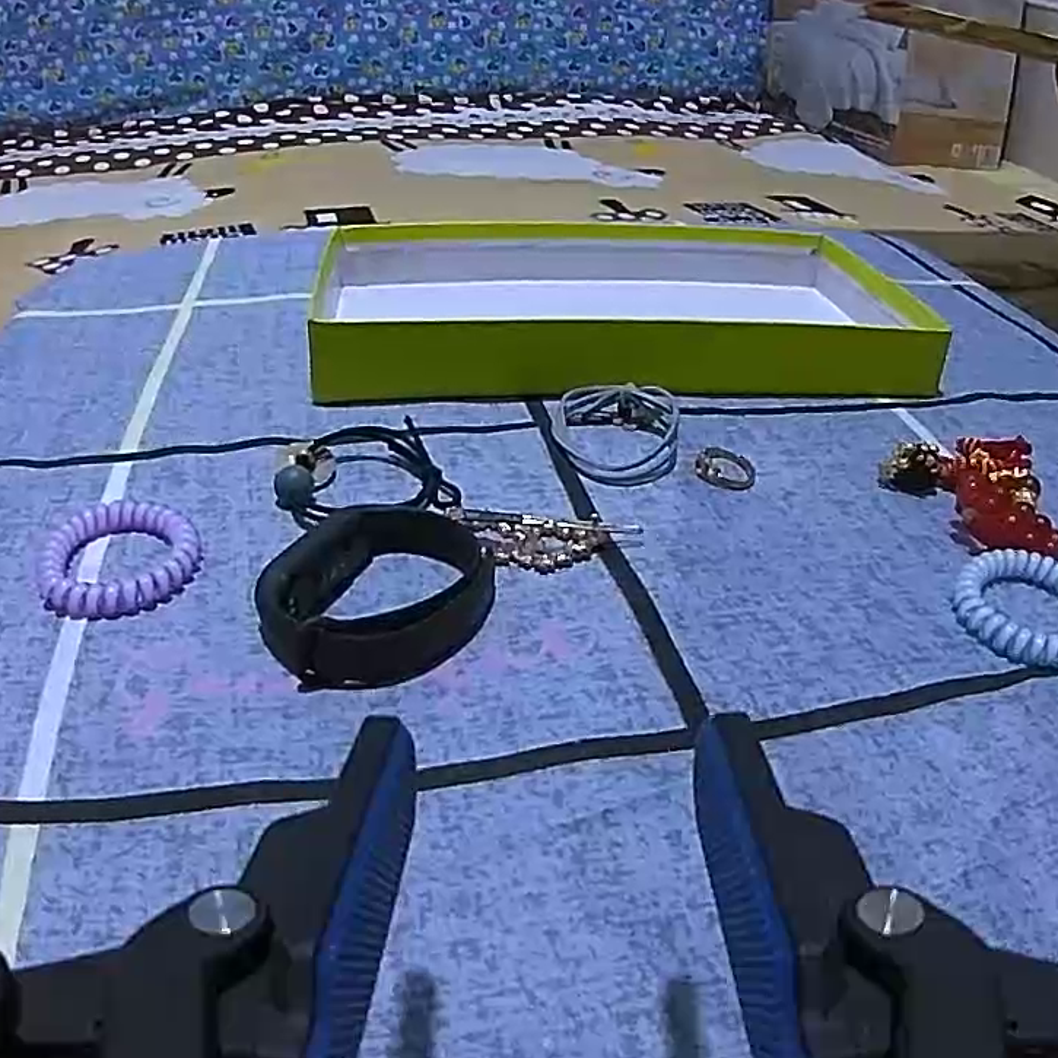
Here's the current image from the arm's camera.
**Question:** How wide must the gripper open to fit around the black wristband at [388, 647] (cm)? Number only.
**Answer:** 6.2

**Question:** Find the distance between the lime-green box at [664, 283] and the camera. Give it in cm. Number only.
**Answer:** 49.2

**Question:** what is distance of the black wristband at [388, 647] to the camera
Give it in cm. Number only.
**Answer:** 21.6

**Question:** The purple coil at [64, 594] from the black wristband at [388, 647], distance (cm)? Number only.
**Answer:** 9.8

